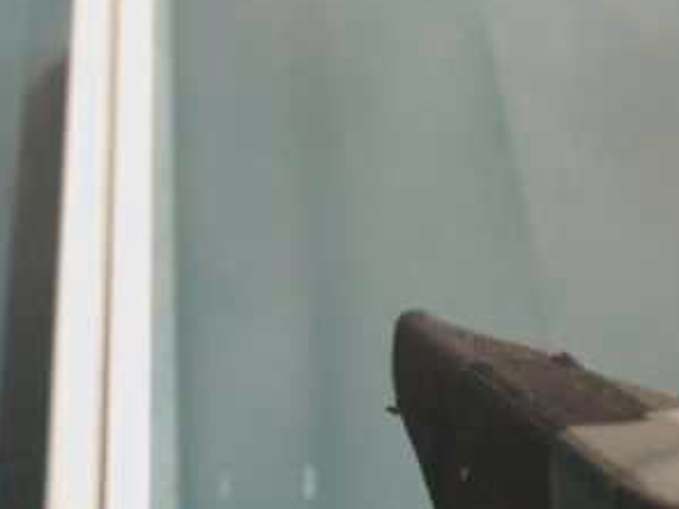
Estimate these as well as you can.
The real-world distance between the point at (601, 116) and the rail near (102, 369) is approximately 26.6 centimeters.
The point at (360, 56) and the rail near (102, 369) differ in depth, and the closer of them is the rail near (102, 369).
In this image, the point at (641, 95) is behind the point at (8, 305) by roughly 12.7 centimeters.
The point at (265, 480) sits 49.1 centimeters from the camera.
Going straight from the point at (134, 61) to the point at (565, 307) covers 18.6 centimeters.
